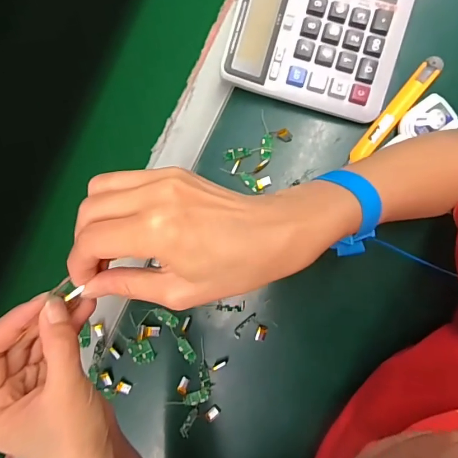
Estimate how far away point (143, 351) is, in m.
0.43
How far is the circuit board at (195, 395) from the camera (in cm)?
42.1
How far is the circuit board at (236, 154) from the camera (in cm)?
41.6
